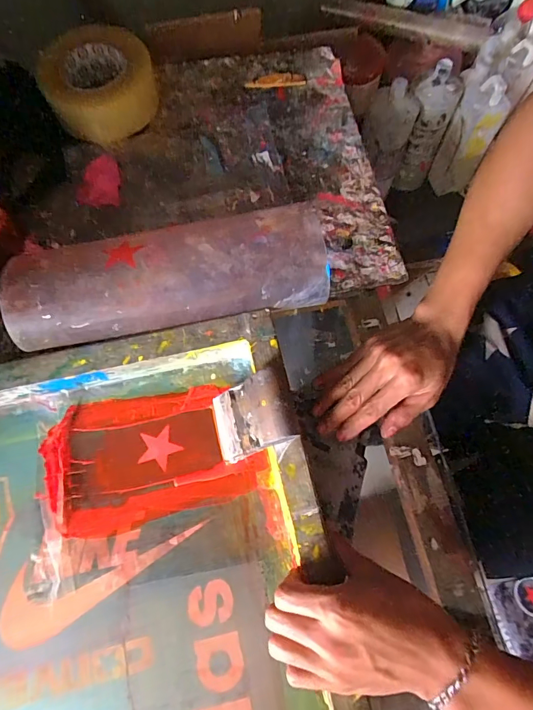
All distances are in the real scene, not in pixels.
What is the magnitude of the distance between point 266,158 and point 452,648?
52.0cm

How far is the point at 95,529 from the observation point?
37.2cm

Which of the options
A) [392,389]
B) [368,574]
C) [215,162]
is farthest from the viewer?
[215,162]

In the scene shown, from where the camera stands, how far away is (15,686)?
334 mm

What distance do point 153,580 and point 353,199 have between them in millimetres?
459

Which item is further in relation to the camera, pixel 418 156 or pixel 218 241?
pixel 418 156

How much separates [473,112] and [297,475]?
65.4 centimetres

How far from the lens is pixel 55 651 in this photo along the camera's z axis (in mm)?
343

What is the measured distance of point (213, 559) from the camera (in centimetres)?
36.3

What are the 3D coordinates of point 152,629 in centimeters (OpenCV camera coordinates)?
(-9.7, 23.3, 34.6)

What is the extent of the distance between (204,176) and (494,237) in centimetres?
33.7

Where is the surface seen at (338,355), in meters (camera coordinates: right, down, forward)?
(0.077, 0.001, 0.439)

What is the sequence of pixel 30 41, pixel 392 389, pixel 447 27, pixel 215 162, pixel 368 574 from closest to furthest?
1. pixel 368 574
2. pixel 392 389
3. pixel 215 162
4. pixel 447 27
5. pixel 30 41

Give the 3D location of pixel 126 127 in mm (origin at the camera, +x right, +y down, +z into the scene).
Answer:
(-182, -295, 529)

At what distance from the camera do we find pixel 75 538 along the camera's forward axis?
1.211 ft

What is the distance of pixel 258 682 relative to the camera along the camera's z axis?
0.331m

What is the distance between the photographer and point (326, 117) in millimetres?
532

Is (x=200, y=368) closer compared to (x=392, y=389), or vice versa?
(x=392, y=389)

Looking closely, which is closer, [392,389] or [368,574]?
[368,574]

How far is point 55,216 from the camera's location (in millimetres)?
496

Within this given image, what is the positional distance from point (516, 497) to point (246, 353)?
1.074ft

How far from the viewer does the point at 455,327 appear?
399 mm

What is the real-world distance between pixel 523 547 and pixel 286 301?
0.347 m
